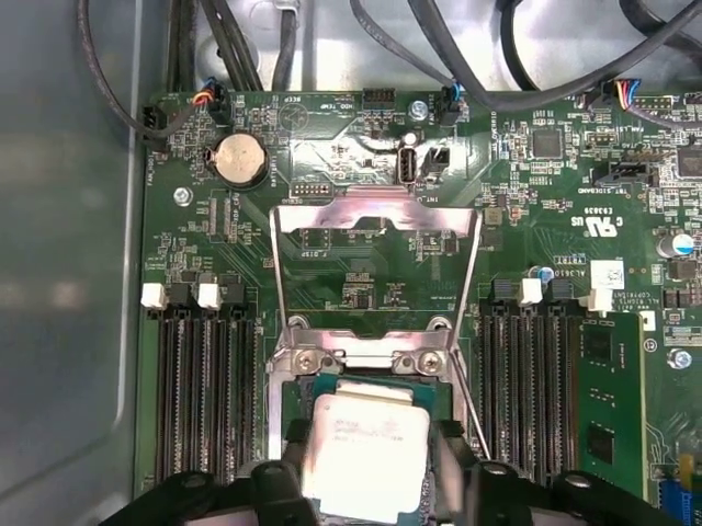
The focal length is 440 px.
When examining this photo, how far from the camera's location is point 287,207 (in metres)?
0.166

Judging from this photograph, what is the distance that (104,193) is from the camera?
0.153 m

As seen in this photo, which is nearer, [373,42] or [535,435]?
[535,435]

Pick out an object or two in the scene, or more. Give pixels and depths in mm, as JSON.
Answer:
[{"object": "cpu cover", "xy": [374, 205], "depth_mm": 173}, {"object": "green board", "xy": [363, 110], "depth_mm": 176}]

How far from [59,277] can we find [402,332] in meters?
0.113

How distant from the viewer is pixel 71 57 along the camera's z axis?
0.439 feet

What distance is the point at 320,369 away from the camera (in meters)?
0.164

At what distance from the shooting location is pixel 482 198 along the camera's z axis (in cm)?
17.3

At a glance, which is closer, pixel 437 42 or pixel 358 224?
pixel 437 42

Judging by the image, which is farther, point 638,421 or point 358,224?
point 358,224

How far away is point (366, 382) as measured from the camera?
0.527 ft

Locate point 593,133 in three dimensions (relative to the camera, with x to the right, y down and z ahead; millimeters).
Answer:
(99, -54, 174)

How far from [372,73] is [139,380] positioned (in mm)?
160

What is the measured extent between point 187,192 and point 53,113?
5.5cm

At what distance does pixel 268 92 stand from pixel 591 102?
0.130 metres

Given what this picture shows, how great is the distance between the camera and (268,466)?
0.110 meters

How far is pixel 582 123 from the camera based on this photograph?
175 mm

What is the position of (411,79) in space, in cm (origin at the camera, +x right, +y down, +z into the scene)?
(2.8, -8.3, 19.0)
